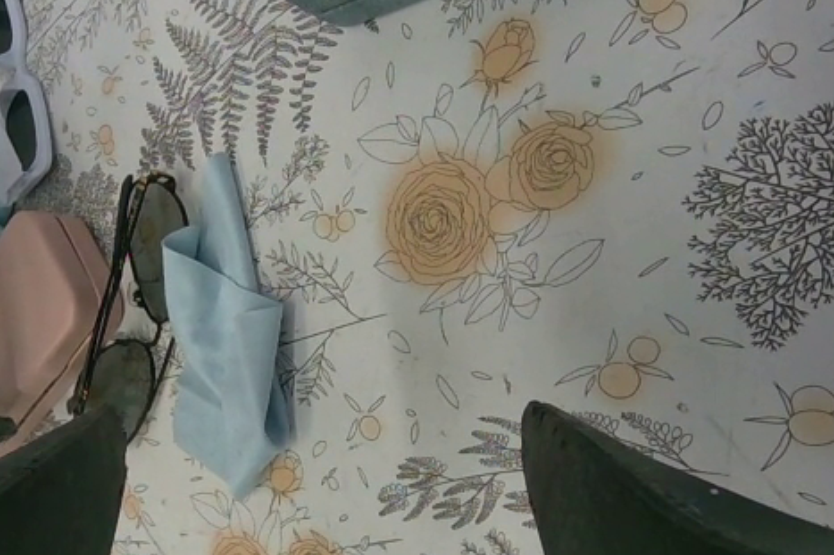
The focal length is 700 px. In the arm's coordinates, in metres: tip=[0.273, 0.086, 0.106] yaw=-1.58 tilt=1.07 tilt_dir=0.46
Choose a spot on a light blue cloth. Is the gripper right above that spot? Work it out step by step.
Light blue cloth: at (233, 418)
Spot straight below the gripper: (509, 400)
Offset right in the image ≈ -0.108 m
Offset up in the image ≈ -0.010 m
Image right, in the arm's axes = (cos(yaw), sin(yaw)) = (cos(-1.58), sin(-1.58)) = (-0.009, -1.000)
Image up, in the arm's axes = (-sin(yaw), cos(yaw)) = (1.000, -0.009)
Move = offset right × image right + offset up × image up = -0.108 × (-0.009, -1.000) + (-0.010) × (1.000, -0.009) = (-0.009, 0.108) m
New position = tip + move = (0.273, 0.086) + (-0.009, 0.108) = (0.264, 0.194) m
Length of the move = √((-0.009)² + 0.108²) = 0.108 m
Lined up (within 0.02 m)? 0.108 ≥ 0.02, so no
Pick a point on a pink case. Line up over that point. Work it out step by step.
Pink case: at (9, 356)
Spot straight below the gripper: (509, 400)
Offset right in the image ≈ -0.251 m
Offset up in the image ≈ 0.015 m
Image right, in the arm's axes = (cos(yaw), sin(yaw)) = (cos(-1.58), sin(-1.58)) = (-0.009, -1.000)
Image up, in the arm's axes = (-sin(yaw), cos(yaw)) = (1.000, -0.009)
Move = offset right × image right + offset up × image up = -0.251 × (-0.009, -1.000) + 0.015 × (1.000, -0.009) = (0.017, 0.251) m
New position = tip + move = (0.273, 0.086) + (0.017, 0.251) = (0.290, 0.337) m
Length of the move = √(0.017² + 0.251²) = 0.252 m
Lined up to begin with (within 0.02 m)? 0.252 ≥ 0.02, so no
